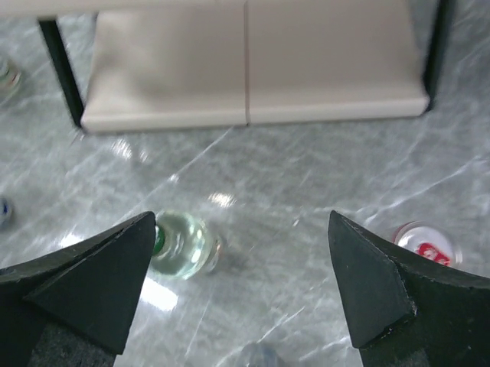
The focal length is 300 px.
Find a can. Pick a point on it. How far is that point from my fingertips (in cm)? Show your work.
Where the fingertips would meet: at (240, 219), depth ≈ 14.9 cm
Can: at (423, 238), depth ≈ 33.6 cm
Forward = object depth − fingertip depth = 33.6 − 14.9 = 18.7 cm
Right of the fingertips ≈ 19.9 cm
Down from the fingertips ≈ 4.5 cm
Distance = √(forward² + right² + down²) = √(18.7² + 19.9² + 4.5²) = 27.7 cm
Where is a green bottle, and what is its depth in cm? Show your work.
Position in the image: (187, 248)
Opposite edges: (183, 278), (191, 215)
Size in the image = √((191 − 183)² + (278 − 215)²) = 64 px
Real size ≈ 5.3 cm
Distance from the camera = focal length × real size ÷ size in the image = 300 × 5.3 ÷ 64 = 24.8 cm
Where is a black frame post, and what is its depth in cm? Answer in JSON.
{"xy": [50, 30], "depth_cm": 36.1}
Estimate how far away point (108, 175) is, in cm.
41.6
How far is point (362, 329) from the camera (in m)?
0.101
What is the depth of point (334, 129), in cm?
40.8
